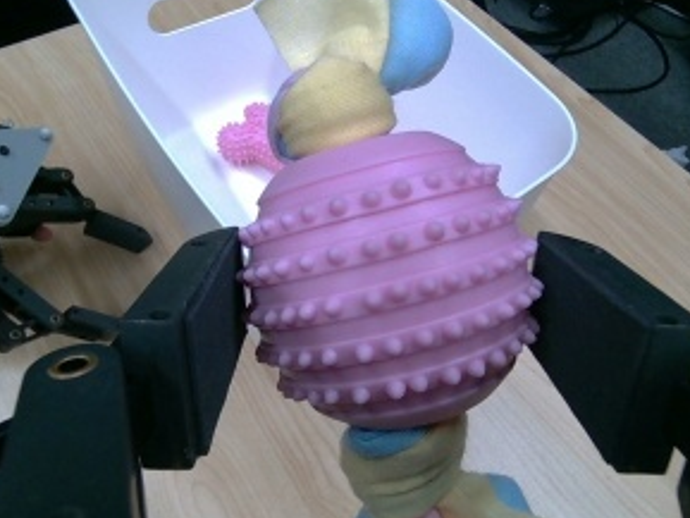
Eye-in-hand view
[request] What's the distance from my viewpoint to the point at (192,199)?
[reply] 24.4 cm
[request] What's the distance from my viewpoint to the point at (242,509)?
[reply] 28.8 cm
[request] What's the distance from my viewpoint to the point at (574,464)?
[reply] 31.5 cm
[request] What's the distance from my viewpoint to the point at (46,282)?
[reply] 34.7 cm
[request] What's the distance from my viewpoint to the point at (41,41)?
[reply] 46.6 cm
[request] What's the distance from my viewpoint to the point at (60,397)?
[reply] 6.0 cm
